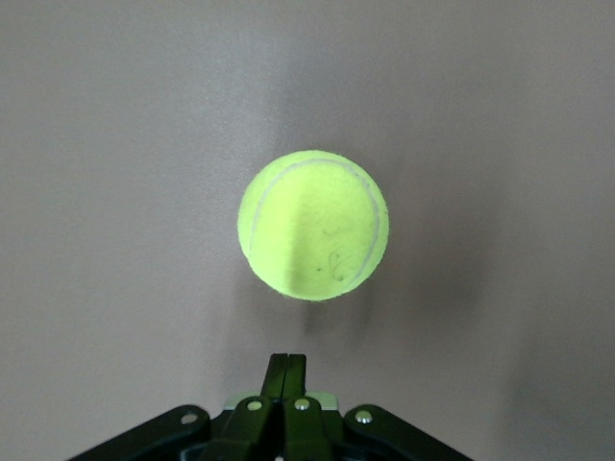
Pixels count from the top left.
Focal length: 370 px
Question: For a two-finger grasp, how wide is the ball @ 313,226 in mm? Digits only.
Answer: 64

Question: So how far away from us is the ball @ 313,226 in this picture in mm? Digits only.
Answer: 146

